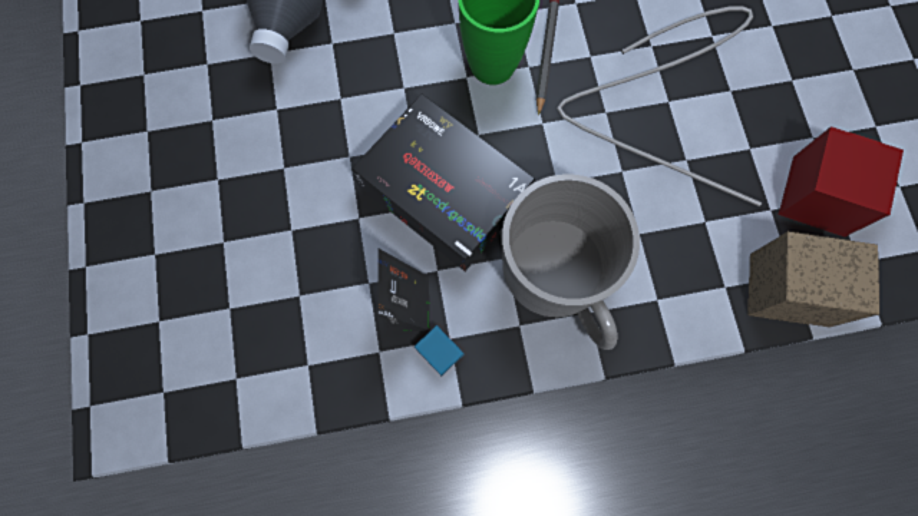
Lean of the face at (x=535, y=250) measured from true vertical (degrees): 90
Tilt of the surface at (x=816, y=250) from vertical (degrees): 90
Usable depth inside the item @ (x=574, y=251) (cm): 7.8
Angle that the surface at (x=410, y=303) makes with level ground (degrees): 72
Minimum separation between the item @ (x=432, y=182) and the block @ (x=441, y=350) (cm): 5.1
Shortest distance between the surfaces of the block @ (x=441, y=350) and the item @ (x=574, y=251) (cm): 6.1
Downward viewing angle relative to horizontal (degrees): 75
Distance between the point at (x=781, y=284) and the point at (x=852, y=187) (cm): 9.8
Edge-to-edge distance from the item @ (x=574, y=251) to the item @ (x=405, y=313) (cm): 6.1
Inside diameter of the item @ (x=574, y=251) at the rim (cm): 8.7
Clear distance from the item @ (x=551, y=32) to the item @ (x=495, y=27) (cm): 2.1
